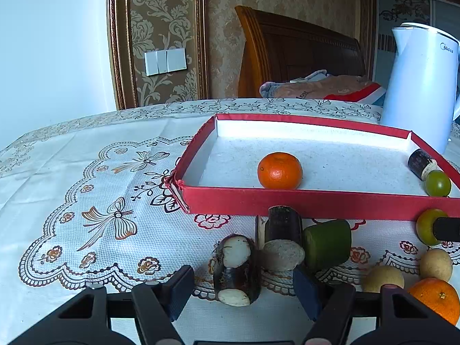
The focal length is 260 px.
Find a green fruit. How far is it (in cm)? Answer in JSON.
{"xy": [438, 183], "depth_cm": 22.6}
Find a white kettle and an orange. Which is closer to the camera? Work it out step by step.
White kettle: at (421, 104), depth ~ 33.3 cm
Orange: at (279, 170), depth ~ 22.7 cm
Comparison: 22.7 < 33.3
Closer: orange
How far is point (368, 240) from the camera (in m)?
0.19
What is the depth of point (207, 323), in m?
0.14
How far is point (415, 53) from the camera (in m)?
0.30
